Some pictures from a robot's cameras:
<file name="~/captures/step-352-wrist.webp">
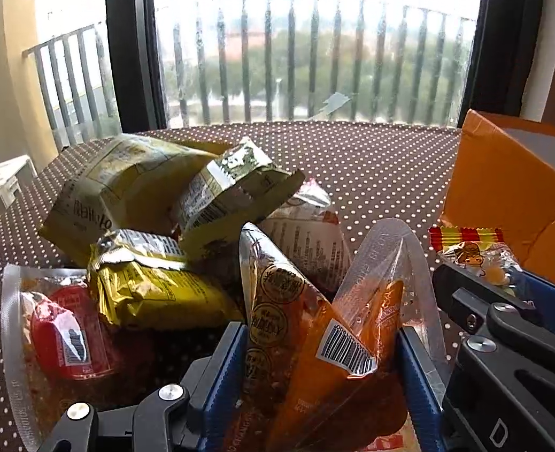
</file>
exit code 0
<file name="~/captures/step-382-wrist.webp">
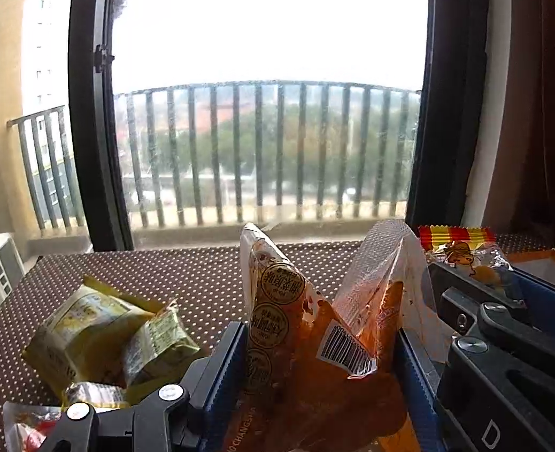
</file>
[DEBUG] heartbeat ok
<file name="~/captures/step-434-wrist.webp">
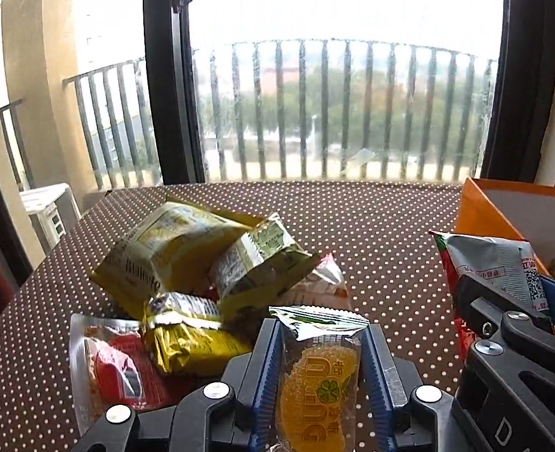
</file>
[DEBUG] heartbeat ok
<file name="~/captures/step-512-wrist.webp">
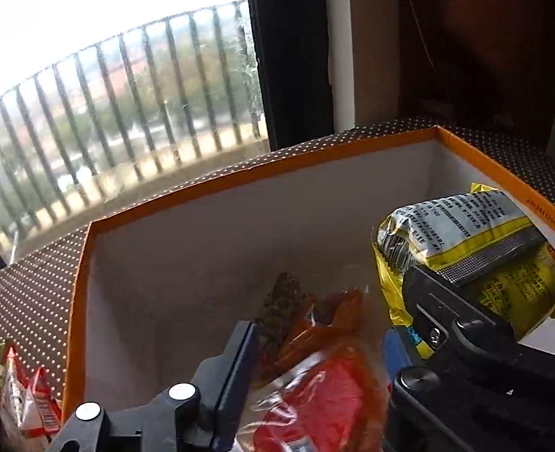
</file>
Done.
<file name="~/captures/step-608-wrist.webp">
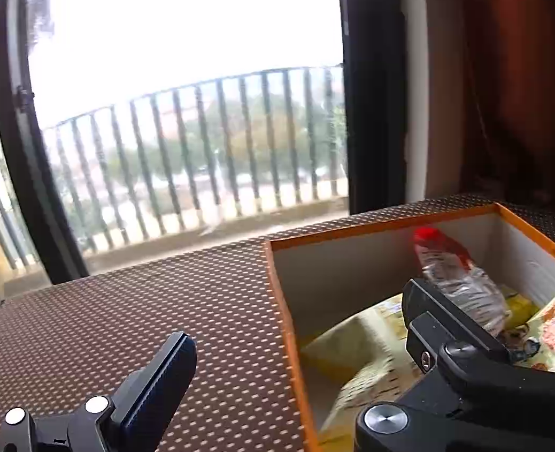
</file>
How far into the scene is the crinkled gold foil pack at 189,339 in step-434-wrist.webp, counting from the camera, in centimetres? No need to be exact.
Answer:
20
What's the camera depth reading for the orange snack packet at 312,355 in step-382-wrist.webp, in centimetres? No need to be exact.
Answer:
10
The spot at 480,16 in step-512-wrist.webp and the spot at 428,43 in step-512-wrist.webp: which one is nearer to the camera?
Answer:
spot at 480,16 in step-512-wrist.webp
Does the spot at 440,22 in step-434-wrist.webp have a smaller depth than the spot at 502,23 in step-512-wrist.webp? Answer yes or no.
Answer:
no
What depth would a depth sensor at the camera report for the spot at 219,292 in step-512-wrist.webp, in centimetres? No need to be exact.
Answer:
26
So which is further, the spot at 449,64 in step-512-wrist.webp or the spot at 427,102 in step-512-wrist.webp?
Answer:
spot at 427,102 in step-512-wrist.webp
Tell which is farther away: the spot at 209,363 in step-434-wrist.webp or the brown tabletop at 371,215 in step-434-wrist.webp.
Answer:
brown tabletop at 371,215 in step-434-wrist.webp
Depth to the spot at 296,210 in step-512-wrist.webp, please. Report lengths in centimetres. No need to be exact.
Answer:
24
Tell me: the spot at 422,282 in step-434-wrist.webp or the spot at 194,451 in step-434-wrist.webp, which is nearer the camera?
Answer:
spot at 194,451 in step-434-wrist.webp
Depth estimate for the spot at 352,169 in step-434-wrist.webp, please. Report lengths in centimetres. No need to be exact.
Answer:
76
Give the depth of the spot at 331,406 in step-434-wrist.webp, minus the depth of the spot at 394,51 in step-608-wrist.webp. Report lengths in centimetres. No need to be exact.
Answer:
-49
